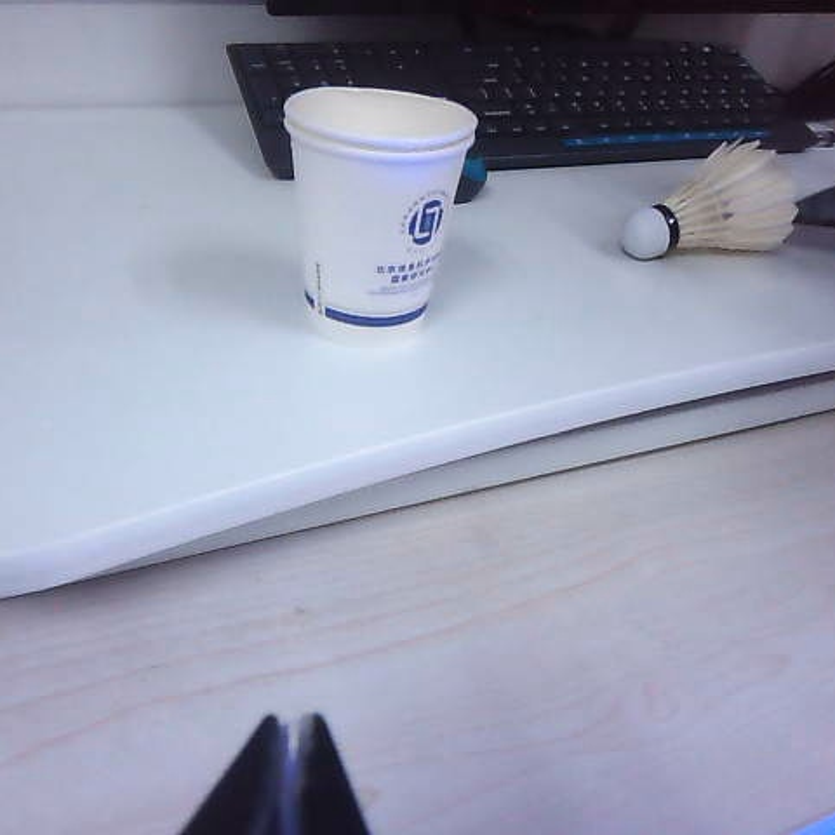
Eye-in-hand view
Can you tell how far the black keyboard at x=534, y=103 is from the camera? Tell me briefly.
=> It's about 54.8 cm away.
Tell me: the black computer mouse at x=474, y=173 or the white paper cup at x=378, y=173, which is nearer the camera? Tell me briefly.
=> the white paper cup
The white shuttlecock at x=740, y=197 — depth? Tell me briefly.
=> Its depth is about 42.3 cm.
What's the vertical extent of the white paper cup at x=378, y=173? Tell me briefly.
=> It's 8.8 cm tall.
